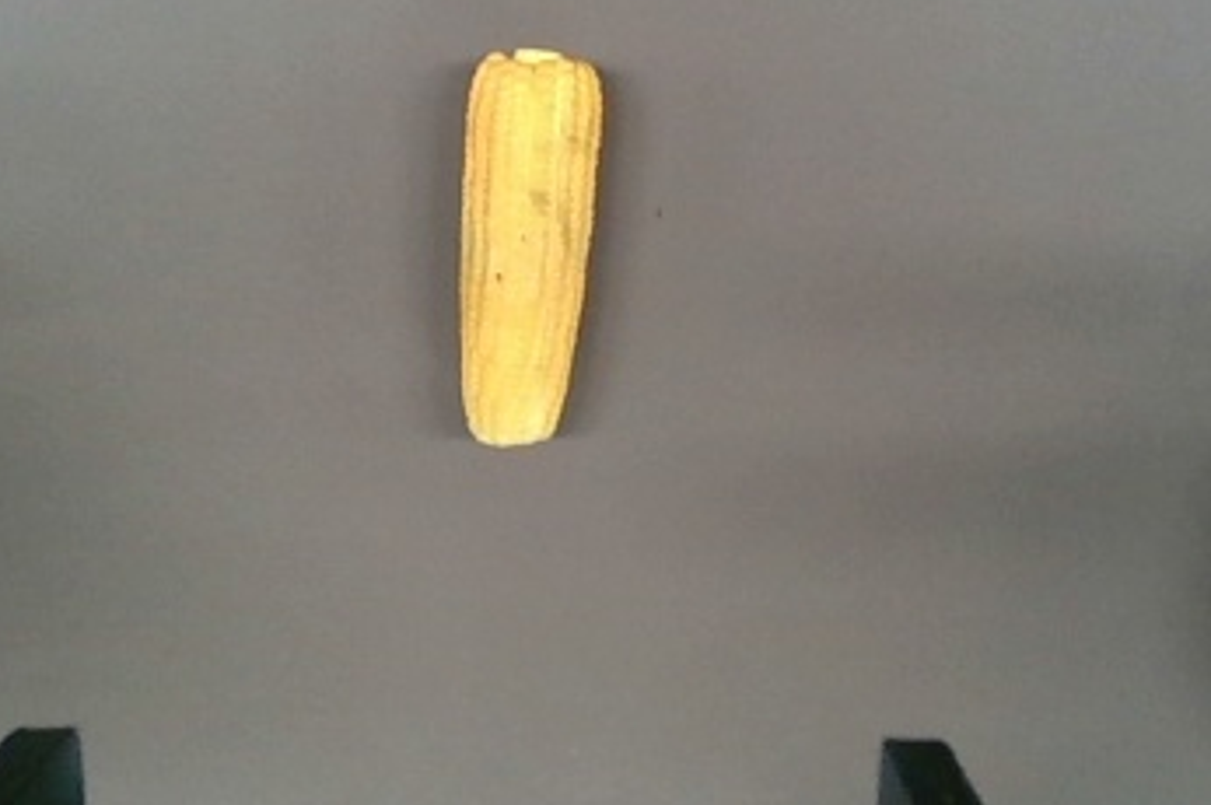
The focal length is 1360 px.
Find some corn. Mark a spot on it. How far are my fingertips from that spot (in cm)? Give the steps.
Where the fingertips would meet: pixel (493, 771), depth ≈ 16.4 cm
Corn: pixel (540, 99), depth ≈ 50.0 cm
Ahead = object depth - fingertip depth = 50.0 - 16.4 = 33.6 cm
Right of the fingertips ≈ -0.5 cm
Down from the fingertips ≈ -12.6 cm
Straight-line distance = sqrt(ahead^2 + right^2 + down^2) = sqrt(33.6^2 + (-0.5)^2 + (-12.6)^2) = 35.9 cm
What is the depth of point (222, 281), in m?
0.557
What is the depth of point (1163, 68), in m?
0.536
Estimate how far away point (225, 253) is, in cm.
55.5
